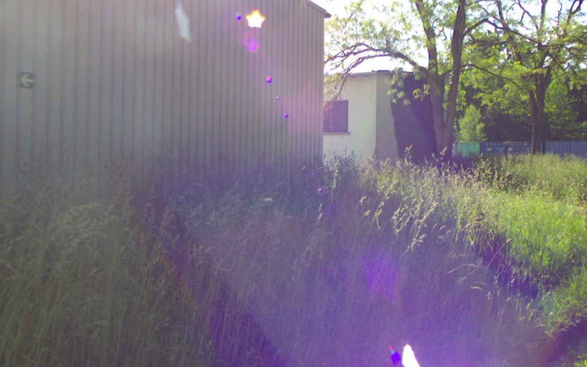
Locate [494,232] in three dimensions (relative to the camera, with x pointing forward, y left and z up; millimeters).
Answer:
(6171, -2315, -544)

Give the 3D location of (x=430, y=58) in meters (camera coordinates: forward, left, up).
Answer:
(20.75, -5.40, 4.75)

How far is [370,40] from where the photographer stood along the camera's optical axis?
18157 mm

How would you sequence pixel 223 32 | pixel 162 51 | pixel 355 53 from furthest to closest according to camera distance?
pixel 355 53, pixel 223 32, pixel 162 51

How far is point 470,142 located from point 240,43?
4770 cm

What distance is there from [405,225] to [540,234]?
1687 millimetres

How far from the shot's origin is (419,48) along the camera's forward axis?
21.8m

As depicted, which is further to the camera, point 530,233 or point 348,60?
point 348,60

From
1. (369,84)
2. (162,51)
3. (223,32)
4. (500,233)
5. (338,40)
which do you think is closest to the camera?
(500,233)

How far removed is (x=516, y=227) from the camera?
6578 mm

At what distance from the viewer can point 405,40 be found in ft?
61.1

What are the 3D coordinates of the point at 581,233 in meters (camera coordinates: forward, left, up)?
(6.71, -3.62, -0.60)

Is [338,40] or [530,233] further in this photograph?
[338,40]

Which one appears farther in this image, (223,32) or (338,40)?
(338,40)

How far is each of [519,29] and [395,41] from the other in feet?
15.4

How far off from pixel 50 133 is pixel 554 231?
645cm

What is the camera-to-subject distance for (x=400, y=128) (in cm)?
2370

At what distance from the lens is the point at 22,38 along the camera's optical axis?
242 inches

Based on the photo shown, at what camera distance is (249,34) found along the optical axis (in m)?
9.58

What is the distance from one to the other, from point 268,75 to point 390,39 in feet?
28.9

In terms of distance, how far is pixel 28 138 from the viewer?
20.7 feet

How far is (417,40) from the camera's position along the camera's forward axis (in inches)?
790

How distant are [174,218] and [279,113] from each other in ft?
21.6
